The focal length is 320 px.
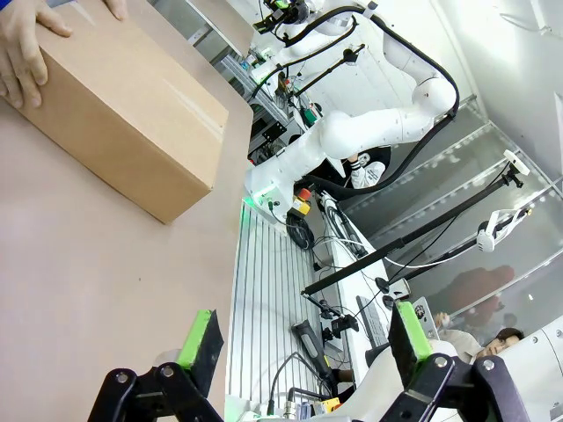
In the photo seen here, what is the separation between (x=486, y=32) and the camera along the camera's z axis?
6.778 ft

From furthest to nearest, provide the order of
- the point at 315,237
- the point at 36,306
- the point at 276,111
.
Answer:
the point at 276,111 → the point at 315,237 → the point at 36,306

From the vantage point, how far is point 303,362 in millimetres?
783

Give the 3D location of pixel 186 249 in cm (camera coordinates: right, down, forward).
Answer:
(-14.3, 5.1, 46.7)

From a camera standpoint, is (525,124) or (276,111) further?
(525,124)

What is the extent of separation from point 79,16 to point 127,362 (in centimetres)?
46.1

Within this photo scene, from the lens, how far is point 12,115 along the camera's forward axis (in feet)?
0.949

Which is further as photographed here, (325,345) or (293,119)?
(293,119)

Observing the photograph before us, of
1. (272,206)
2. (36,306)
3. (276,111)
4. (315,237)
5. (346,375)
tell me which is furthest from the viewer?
(276,111)

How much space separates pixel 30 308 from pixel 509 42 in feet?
10.197

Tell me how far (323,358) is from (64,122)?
2.692 feet

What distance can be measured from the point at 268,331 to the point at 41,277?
58.2 centimetres

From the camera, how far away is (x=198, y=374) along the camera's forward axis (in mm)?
105

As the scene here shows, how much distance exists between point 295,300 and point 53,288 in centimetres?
74.1

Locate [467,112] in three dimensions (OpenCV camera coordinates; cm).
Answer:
(218.1, -121.5, 317.6)

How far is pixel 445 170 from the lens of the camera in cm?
299.1

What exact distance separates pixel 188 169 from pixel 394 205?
3112 mm

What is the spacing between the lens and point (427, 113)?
781mm

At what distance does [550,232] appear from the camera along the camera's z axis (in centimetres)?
203.1

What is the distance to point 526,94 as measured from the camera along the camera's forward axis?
81.94 inches

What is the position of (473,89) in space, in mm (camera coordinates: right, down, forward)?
(2082, -1371, 2841)

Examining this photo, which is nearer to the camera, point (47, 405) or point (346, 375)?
point (47, 405)

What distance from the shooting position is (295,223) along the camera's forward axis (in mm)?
1156
